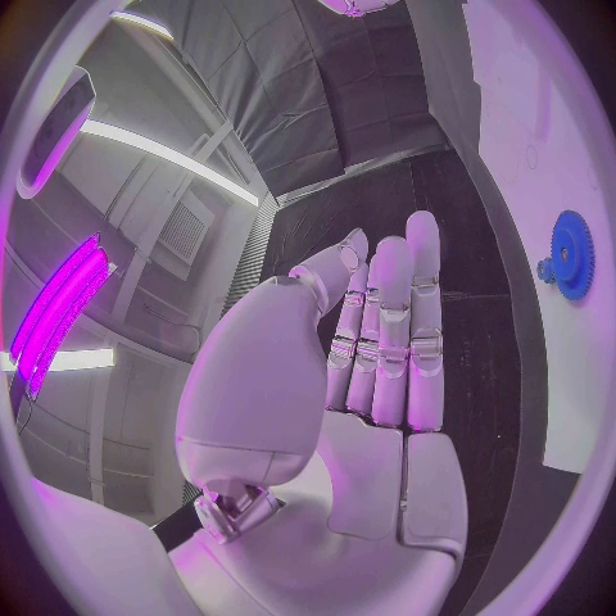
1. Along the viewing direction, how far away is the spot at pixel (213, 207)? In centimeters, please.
174.1 cm, roughly.
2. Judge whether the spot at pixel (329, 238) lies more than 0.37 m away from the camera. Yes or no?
Yes.
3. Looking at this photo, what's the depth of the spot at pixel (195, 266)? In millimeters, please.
Close to 1556 mm.
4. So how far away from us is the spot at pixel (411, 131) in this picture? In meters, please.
The camera is 0.723 m from the spot at pixel (411, 131).
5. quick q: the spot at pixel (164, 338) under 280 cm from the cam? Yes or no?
Yes.
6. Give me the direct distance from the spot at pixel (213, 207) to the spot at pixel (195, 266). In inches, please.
The distance is about 25.3 in.
